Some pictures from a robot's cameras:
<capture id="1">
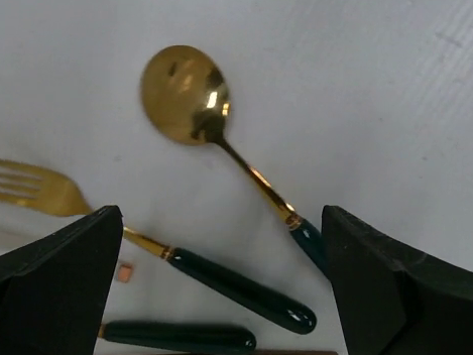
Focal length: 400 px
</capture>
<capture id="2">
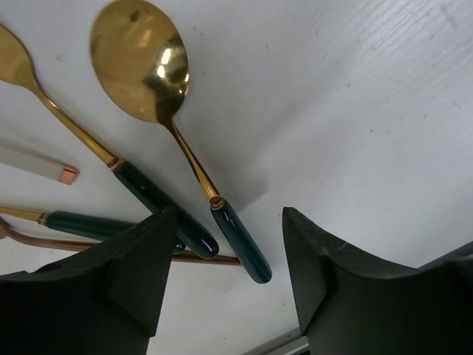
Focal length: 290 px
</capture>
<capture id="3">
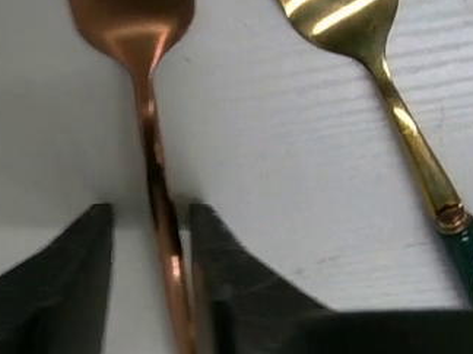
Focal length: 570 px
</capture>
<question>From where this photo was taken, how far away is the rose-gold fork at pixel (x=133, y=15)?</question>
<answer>I'd say 4.6 in.</answer>
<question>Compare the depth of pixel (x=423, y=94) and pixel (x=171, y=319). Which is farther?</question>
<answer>Pixel (x=171, y=319), by depth.</answer>
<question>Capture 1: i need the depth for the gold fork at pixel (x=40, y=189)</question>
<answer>That's 7.8 in.</answer>
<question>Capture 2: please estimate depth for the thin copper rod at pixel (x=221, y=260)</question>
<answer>The thin copper rod at pixel (x=221, y=260) sits about 7.9 in away.</answer>
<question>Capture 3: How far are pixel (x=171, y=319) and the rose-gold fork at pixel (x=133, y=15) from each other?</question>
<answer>Somewhere around 3.5 in.</answer>
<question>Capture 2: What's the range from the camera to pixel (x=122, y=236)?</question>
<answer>4.0 in from the camera.</answer>
